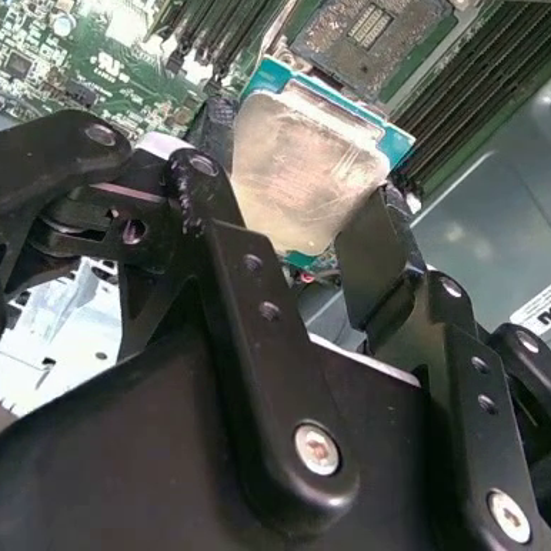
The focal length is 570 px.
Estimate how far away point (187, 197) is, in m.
0.100
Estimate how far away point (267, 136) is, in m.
0.140
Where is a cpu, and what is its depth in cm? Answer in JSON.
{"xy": [303, 173], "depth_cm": 14.6}
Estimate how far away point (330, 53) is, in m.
0.270
